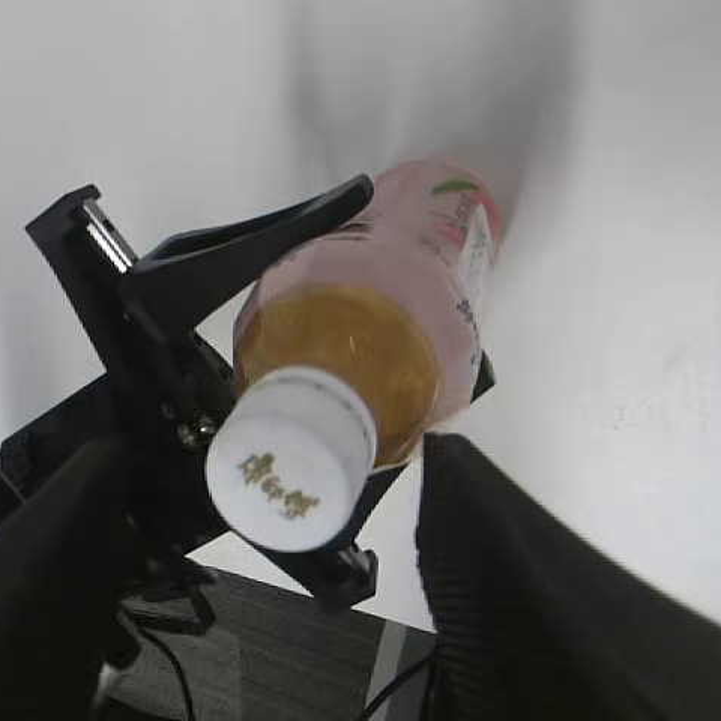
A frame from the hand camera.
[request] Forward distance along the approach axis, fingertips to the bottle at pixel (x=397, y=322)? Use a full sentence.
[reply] To be level with the bottle at pixel (x=397, y=322), the gripper must still advance 0.027 metres.
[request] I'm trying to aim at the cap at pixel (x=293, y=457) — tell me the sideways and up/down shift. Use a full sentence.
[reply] The lateral and vertical move bringing the gripper in line with the cap at pixel (x=293, y=457) is 0.003 metres to the right and 0.012 metres up.
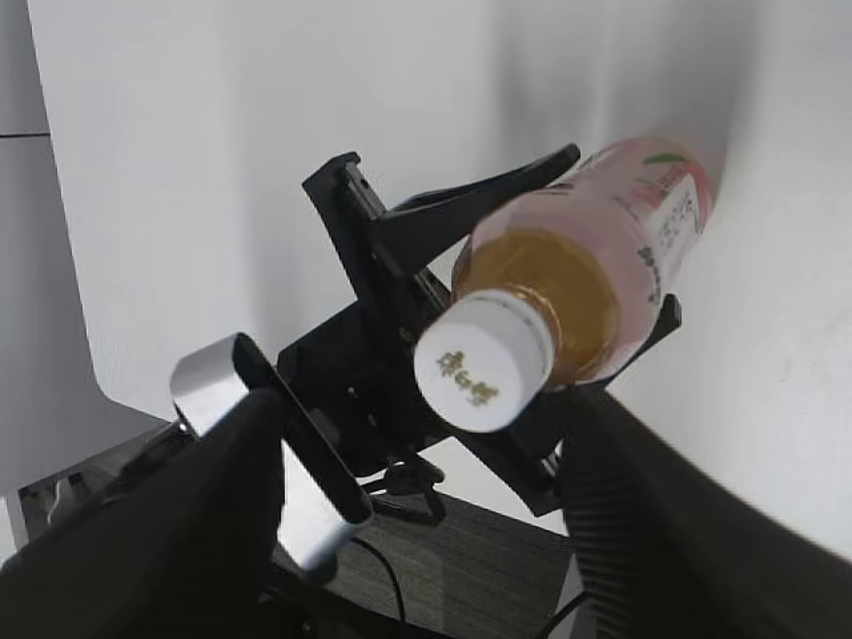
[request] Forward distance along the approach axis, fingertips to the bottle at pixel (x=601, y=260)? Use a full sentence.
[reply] To be level with the bottle at pixel (x=601, y=260), the gripper must still advance 0.044 metres.
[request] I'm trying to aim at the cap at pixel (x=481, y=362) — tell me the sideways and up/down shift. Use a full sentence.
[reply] The lateral and vertical move bringing the gripper in line with the cap at pixel (x=481, y=362) is 0.012 metres to the right and 0.008 metres up.
